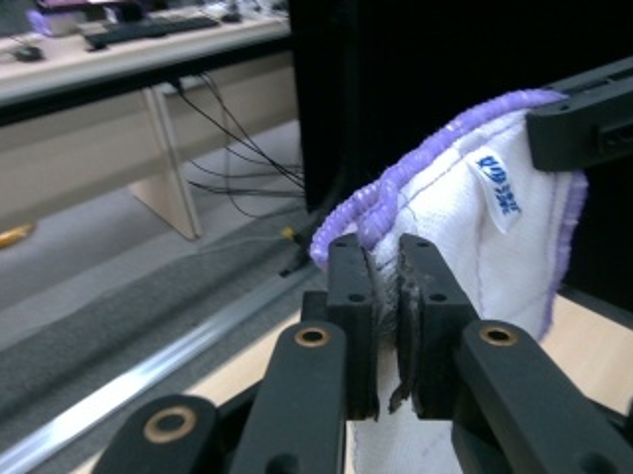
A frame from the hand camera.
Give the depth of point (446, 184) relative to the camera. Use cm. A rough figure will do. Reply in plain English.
The camera is separated from point (446, 184) by 12 cm.
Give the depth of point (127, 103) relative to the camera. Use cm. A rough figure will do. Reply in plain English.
The camera is separated from point (127, 103) by 139 cm.
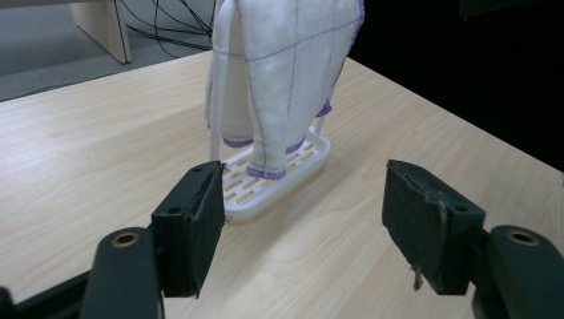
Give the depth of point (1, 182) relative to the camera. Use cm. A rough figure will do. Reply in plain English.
The camera is separated from point (1, 182) by 25 cm.
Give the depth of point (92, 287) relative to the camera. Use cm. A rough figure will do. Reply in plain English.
The camera is separated from point (92, 287) by 5 cm.
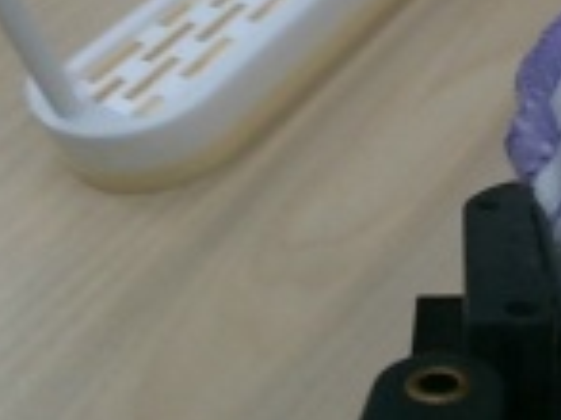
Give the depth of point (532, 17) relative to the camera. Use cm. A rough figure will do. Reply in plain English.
The camera is separated from point (532, 17) by 27 cm.
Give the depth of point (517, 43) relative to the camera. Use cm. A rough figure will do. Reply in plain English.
The camera is separated from point (517, 43) by 27 cm.
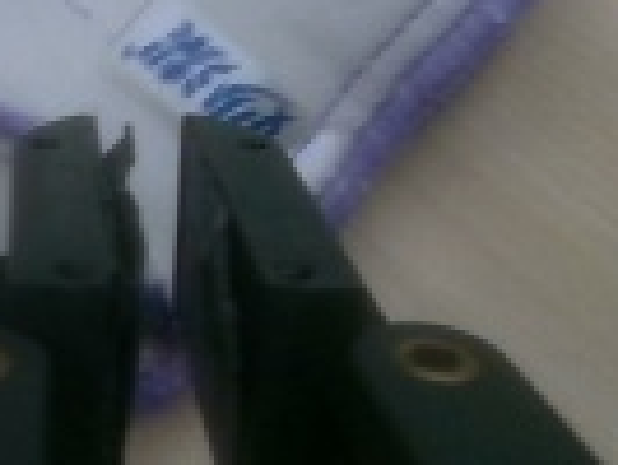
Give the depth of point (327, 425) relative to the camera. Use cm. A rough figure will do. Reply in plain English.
The camera is separated from point (327, 425) by 8 cm.
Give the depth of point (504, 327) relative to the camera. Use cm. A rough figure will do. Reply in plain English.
The camera is separated from point (504, 327) by 15 cm.
